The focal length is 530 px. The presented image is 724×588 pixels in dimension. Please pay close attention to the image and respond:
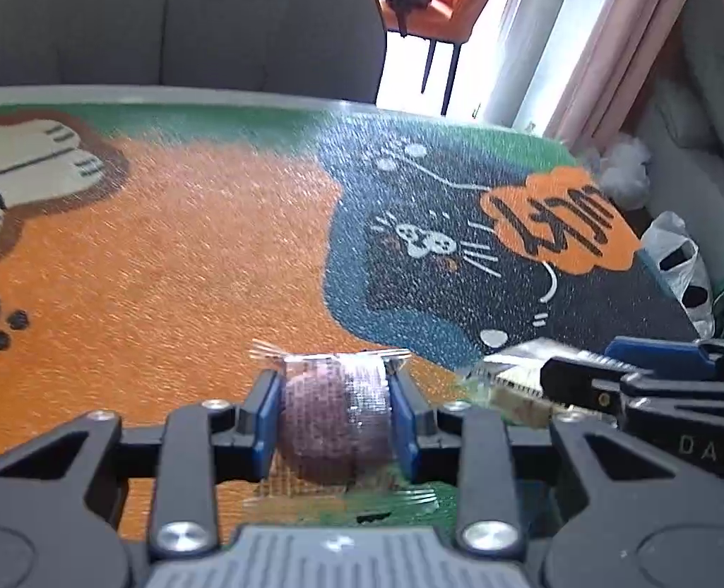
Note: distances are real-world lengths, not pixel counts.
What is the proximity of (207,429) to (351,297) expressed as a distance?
7.40 inches

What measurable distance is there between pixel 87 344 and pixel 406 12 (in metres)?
1.678

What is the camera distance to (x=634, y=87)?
157.4 centimetres

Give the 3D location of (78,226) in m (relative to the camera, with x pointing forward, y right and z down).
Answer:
(0.262, -0.158, -0.036)

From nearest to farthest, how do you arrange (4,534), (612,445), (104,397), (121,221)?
(4,534), (612,445), (104,397), (121,221)

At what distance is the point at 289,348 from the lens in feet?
0.810

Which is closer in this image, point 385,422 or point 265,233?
point 385,422

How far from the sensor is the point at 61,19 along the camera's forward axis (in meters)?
0.430

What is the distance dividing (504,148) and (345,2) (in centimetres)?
23.0

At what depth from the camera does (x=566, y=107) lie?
169.7 centimetres

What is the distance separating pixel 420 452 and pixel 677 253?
161.6 centimetres

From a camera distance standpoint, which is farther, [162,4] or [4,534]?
[162,4]

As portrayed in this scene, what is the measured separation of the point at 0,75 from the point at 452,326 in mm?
488

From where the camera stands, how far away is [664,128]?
156.4 centimetres

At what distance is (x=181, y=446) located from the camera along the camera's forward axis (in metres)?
0.085

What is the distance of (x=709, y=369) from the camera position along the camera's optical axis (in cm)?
19.3

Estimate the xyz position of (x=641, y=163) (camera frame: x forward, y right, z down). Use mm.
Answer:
(1621, 984, -441)

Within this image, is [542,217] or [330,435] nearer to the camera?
[330,435]

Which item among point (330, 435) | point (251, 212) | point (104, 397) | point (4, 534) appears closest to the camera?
point (4, 534)

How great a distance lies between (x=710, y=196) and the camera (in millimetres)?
1397

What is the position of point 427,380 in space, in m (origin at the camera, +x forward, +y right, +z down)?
(0.254, 0.032, 0.042)

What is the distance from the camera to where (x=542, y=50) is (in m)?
1.630
